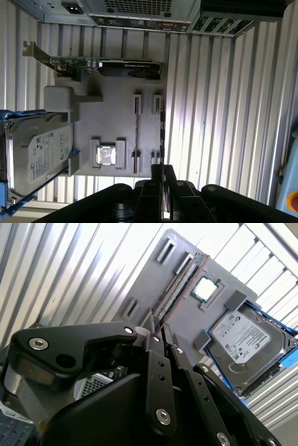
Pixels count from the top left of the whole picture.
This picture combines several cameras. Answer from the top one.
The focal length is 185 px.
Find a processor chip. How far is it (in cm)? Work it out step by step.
Location: (106, 154)
Edges: (96, 155), (116, 155)
Span in the image = 116 - 96 = 20 px
True span ≈ 3.6 cm
Depth = focal length * true span / span in the image = 185 * 3.6 / 20 = 33.3 cm
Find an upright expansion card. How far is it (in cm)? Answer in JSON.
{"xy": [107, 65], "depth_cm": 25.7}
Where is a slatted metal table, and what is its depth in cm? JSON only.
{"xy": [209, 117], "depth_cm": 34.3}
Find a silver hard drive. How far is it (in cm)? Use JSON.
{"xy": [39, 156], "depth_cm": 24.3}
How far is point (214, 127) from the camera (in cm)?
34.5
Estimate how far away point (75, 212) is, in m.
0.09
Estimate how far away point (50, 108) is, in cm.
20.0
